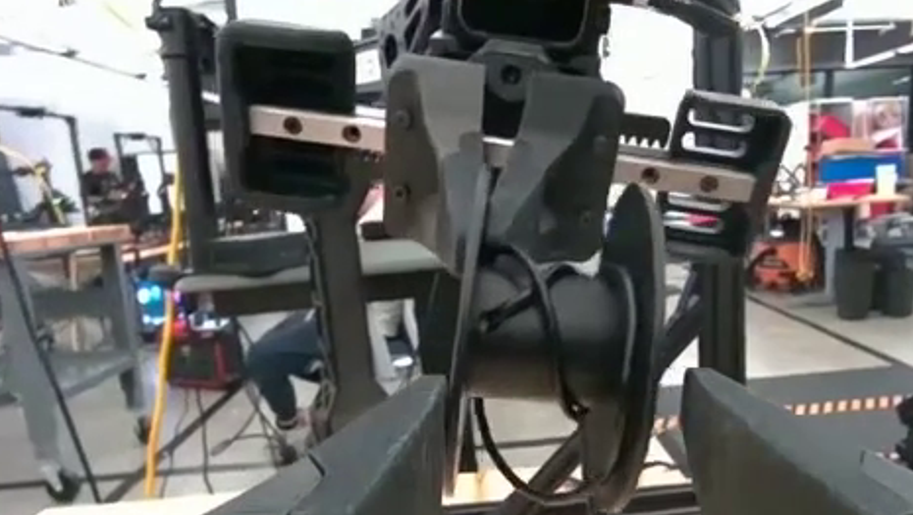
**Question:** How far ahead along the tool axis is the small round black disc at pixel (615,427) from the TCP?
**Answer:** 0.6cm.

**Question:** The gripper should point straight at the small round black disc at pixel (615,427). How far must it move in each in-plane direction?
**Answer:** 0.8cm right, 0.9cm down.

